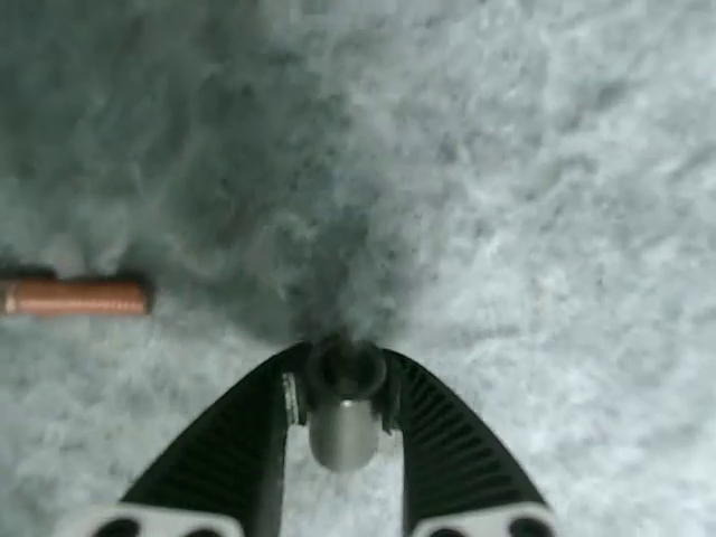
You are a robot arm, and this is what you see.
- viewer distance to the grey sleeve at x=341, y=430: 112mm
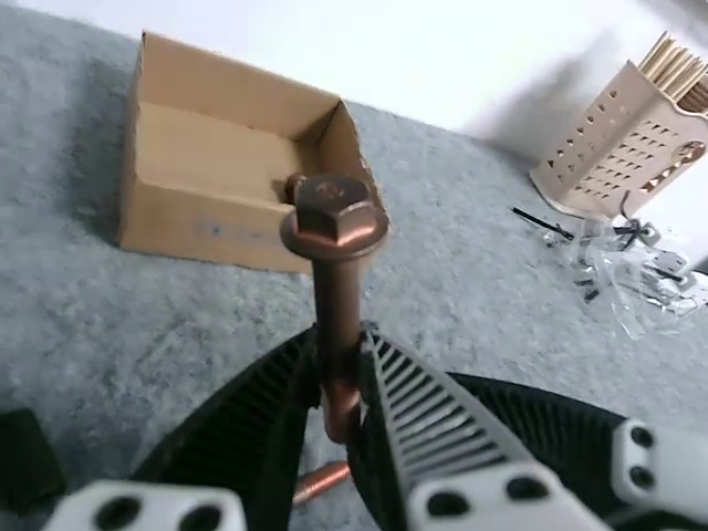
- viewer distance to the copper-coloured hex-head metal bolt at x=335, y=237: 95mm
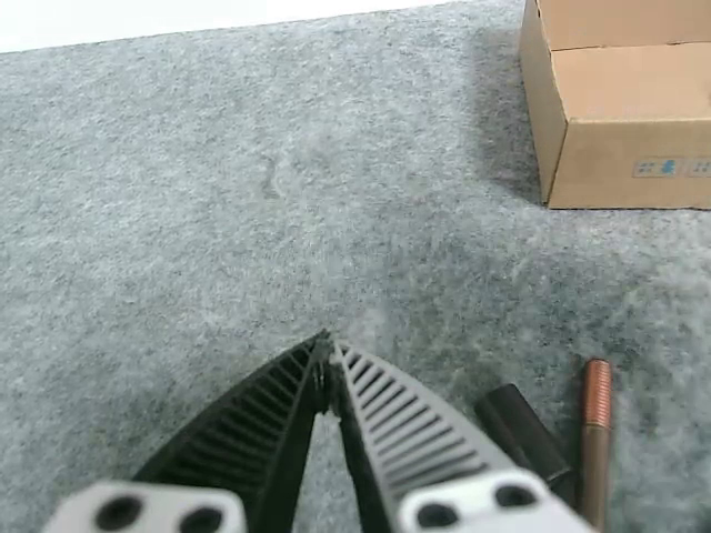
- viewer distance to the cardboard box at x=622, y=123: 203mm
